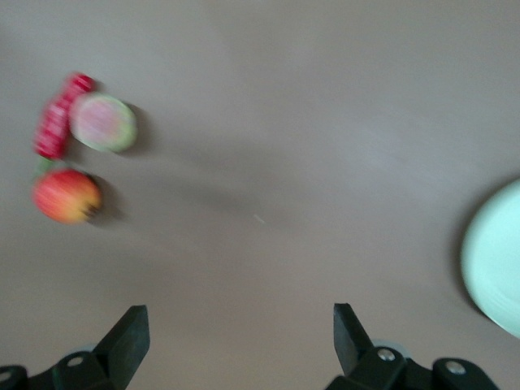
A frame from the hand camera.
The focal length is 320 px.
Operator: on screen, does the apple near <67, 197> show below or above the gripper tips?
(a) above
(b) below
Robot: (a)
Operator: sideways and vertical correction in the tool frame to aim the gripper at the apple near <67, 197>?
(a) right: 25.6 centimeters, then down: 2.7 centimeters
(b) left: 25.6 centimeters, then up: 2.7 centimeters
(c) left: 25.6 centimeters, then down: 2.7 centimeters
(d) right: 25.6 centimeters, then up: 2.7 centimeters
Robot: (b)
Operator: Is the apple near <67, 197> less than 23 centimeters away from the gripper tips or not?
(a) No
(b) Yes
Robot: (a)
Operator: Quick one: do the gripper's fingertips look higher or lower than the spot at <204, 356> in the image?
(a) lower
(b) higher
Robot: (b)
